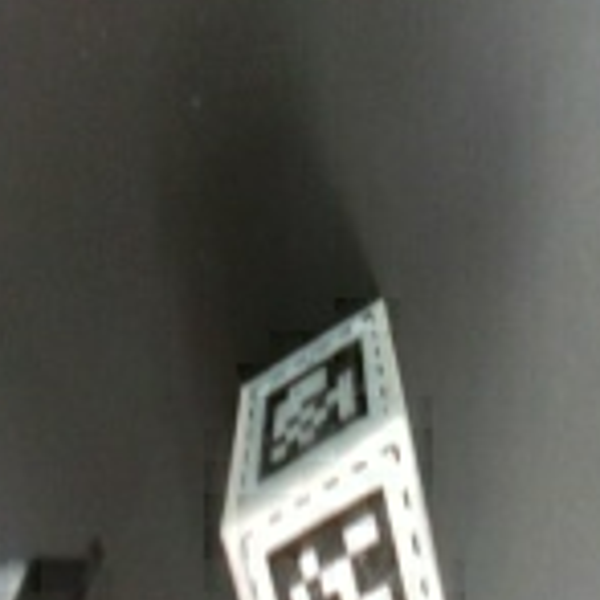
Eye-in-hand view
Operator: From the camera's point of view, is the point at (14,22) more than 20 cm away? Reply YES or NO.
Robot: NO
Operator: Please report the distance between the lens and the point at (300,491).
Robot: ~10.1 cm
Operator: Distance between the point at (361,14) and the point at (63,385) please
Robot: ~7.1 cm
